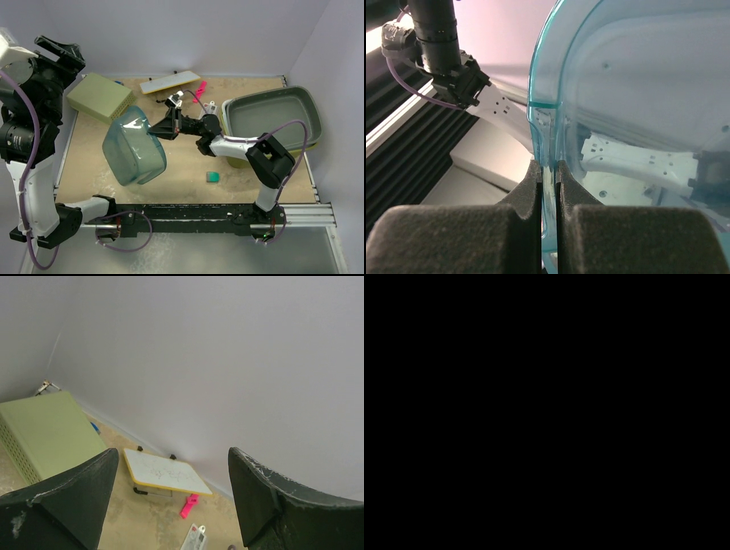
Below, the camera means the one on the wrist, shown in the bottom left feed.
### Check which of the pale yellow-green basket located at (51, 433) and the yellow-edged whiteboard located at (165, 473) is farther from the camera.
the yellow-edged whiteboard

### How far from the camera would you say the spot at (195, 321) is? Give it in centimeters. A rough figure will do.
about 58 centimeters

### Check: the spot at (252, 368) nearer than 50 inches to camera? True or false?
true

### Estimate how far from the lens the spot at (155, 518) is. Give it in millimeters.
about 719 millimeters

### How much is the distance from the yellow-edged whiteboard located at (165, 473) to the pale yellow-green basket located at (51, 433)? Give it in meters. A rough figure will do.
about 0.36 meters

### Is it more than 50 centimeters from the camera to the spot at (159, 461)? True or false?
true

